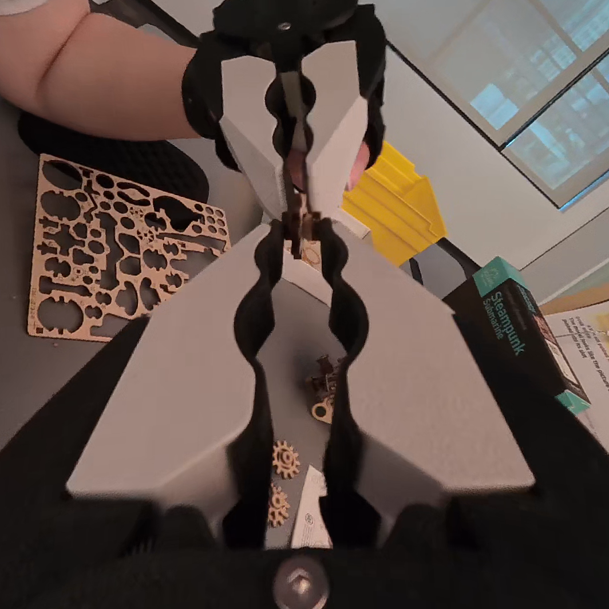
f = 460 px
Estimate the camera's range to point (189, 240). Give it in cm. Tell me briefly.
About 46.1 centimeters.
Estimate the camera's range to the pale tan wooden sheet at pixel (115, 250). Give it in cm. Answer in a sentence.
It's about 39.3 centimeters away.
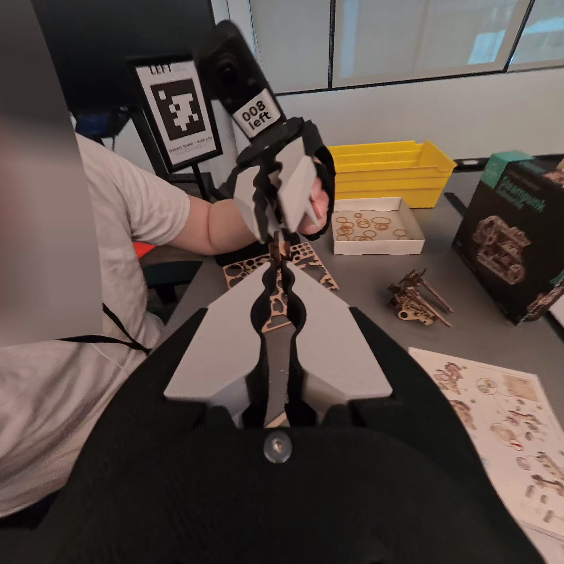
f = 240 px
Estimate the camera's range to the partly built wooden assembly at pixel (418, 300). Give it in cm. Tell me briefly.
About 33.6 centimeters.
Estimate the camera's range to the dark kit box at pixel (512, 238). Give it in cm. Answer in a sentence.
It's about 32.9 centimeters away.
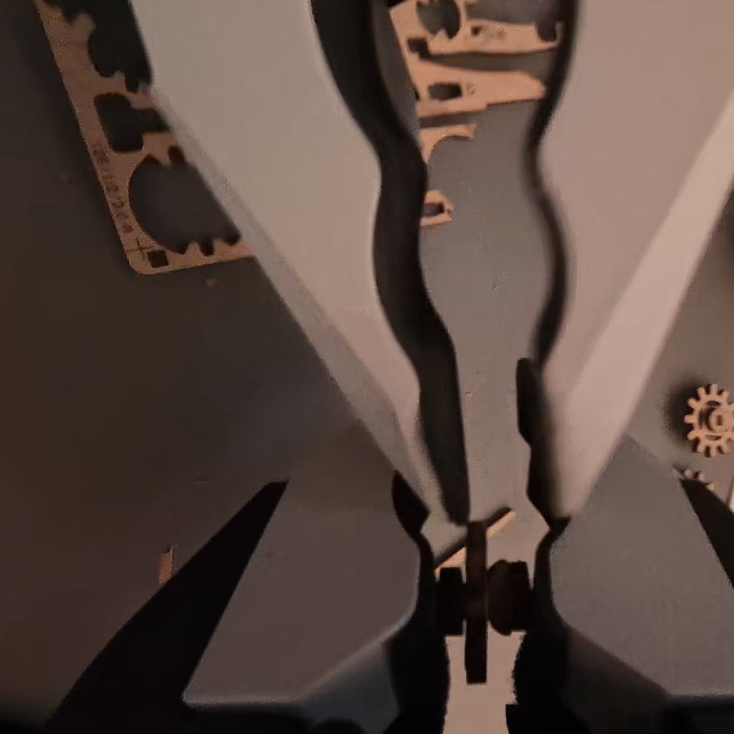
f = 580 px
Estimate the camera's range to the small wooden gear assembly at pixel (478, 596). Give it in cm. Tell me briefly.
About 7.7 centimeters.
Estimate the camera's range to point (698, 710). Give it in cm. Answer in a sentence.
It's about 5.3 centimeters away.
